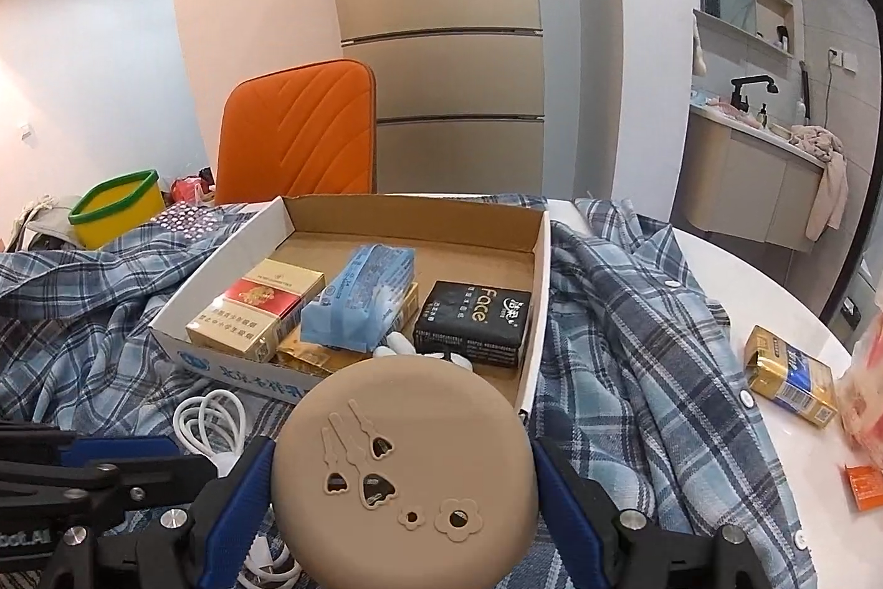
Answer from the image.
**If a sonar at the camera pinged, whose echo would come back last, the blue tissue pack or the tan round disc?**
The blue tissue pack

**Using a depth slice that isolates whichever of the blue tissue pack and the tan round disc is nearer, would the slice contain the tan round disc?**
Yes

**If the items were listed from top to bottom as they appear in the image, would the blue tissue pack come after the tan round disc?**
No

